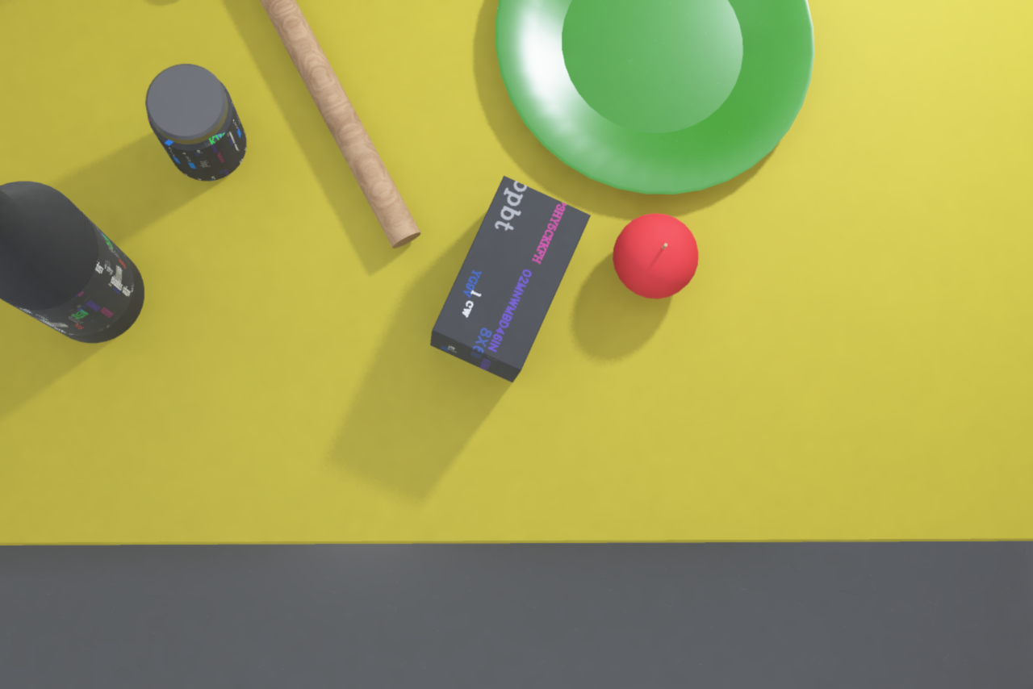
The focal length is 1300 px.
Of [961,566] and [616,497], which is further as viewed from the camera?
[961,566]

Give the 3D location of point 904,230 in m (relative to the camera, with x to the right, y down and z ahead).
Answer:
(0.314, -0.092, 1.051)

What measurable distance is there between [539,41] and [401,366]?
283mm

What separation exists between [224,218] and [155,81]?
134mm

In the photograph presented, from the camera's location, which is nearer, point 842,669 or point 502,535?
point 502,535

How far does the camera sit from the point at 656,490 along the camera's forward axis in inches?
39.56

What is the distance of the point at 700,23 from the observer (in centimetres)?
105.8

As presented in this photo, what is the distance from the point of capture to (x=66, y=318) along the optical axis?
87.7 cm

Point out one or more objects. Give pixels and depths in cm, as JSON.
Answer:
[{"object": "box", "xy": [508, 279], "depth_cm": 94.1}]

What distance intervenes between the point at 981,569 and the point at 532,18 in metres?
1.101

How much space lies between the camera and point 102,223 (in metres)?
0.999

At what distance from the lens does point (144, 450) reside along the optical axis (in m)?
0.977

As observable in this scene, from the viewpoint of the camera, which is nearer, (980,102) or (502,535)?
(502,535)

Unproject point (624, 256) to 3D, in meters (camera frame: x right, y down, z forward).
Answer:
(0.081, -0.066, 0.980)

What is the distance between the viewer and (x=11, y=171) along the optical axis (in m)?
0.999

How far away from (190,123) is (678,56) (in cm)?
39.5

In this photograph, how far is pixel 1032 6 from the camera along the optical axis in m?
1.089

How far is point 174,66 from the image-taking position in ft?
2.990
